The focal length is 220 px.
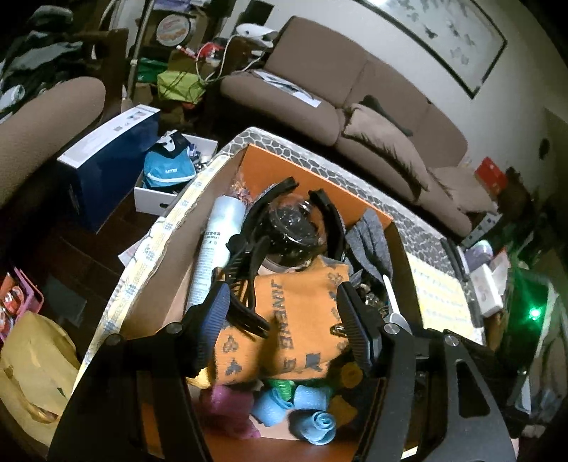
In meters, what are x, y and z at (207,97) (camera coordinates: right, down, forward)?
(-0.372, -0.658, 0.911)

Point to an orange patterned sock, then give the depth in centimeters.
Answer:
(284,327), 16.5 centimeters

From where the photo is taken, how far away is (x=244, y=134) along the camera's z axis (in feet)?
1.478

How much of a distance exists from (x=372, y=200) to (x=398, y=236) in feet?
0.895

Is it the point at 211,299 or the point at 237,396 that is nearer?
the point at 211,299

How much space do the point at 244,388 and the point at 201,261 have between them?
0.113m

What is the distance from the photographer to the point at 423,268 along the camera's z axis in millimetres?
438

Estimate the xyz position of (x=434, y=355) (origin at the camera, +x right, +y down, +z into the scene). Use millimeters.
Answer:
(60, 50, 60)

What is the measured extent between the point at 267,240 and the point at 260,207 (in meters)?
0.053

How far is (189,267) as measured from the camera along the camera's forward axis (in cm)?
20.3

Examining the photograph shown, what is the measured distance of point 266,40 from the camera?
83.4 cm

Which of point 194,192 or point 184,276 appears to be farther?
point 184,276

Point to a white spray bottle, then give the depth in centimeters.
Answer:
(216,249), 18.4 centimeters

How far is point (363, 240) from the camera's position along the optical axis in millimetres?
234

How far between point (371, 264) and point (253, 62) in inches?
45.30

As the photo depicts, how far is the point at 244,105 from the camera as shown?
0.862 meters

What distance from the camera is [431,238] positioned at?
0.586m

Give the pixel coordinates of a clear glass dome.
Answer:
(295, 231)

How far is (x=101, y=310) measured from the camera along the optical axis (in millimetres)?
390

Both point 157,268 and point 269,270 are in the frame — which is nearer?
point 157,268
